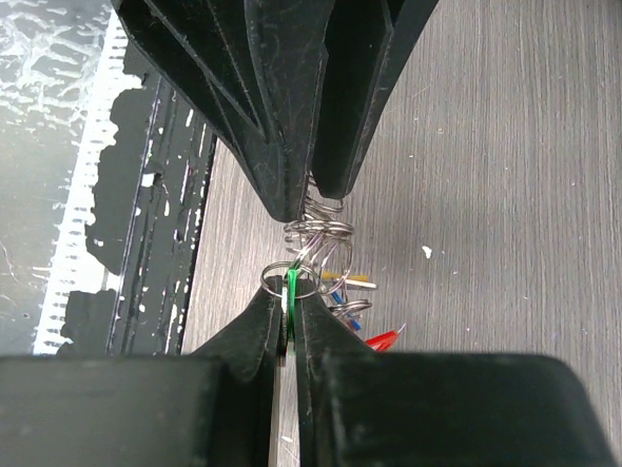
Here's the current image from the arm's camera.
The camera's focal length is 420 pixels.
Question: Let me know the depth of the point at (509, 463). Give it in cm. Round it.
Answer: roughly 3 cm

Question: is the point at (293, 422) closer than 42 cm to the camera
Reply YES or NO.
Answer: YES

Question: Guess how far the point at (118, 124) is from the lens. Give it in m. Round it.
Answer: roughly 0.38 m

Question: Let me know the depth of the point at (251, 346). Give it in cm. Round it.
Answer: roughly 8 cm

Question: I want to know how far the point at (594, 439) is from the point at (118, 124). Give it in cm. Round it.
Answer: roughly 42 cm

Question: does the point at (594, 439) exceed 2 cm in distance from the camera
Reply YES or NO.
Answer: YES

